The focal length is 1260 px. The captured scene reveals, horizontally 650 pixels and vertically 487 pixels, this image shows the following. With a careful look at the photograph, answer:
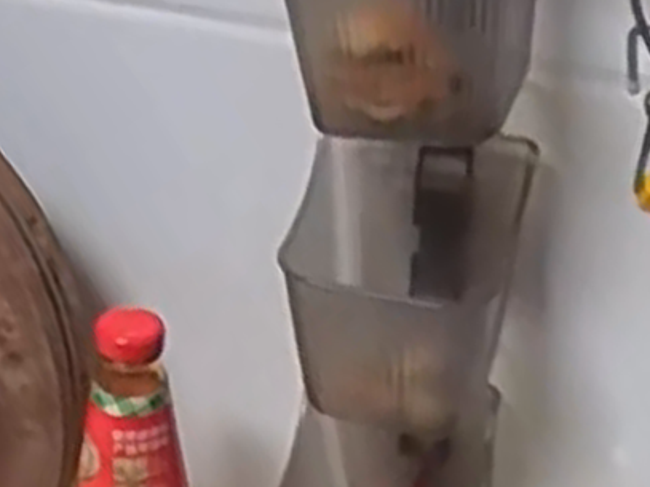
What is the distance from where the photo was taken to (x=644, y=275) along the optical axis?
0.648 m

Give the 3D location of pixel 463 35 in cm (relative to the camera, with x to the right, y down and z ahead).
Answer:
(5.6, -8.5, 51.8)

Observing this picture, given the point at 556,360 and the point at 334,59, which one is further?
the point at 556,360

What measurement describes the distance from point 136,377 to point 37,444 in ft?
0.290

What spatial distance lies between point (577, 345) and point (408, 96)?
0.692 ft

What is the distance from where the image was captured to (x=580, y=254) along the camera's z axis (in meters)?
0.628

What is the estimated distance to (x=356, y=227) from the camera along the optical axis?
2.073ft

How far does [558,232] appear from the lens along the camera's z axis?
24.28 inches

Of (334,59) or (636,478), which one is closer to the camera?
(334,59)

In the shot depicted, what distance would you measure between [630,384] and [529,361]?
72mm

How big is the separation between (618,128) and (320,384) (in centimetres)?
18.1

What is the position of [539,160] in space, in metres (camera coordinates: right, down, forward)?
(0.097, -0.038, 0.590)

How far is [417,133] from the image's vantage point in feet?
1.703

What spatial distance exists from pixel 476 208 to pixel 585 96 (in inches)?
2.84

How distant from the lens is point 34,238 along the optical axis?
62.7cm

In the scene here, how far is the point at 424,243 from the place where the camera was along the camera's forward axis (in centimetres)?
64.2

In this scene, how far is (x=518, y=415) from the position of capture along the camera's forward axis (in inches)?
26.53

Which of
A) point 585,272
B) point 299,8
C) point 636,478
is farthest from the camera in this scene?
point 636,478

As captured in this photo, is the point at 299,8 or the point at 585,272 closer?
the point at 299,8

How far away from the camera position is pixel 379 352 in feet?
1.938

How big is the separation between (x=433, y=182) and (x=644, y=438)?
0.206 meters

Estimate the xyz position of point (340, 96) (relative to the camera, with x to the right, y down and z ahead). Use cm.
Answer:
(0.7, -6.1, 52.8)

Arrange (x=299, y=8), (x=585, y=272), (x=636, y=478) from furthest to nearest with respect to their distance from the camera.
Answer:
(x=636, y=478) → (x=585, y=272) → (x=299, y=8)
